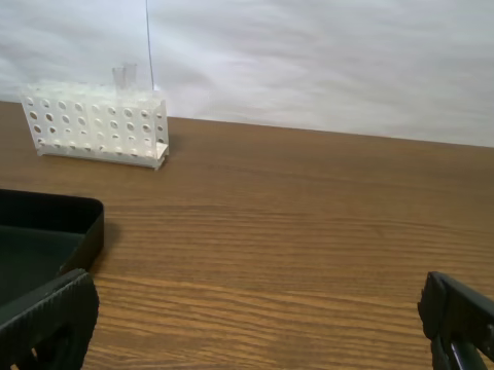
Give the horizontal offset in the image from the fingertips to the rack located at <98, 125>. [m]
left: 0.216

how far sideways is the tray located at <23, 195> from the tool tip
[m]
left: 0.235

Going 0.67 m along the direction the fingers point: short of the rack located at <98, 125> still? Answer yes or no.
No.

Project the fingertip-to-tray located at <23, 195> vector onto the approach axis: how long is it (m)?
0.209

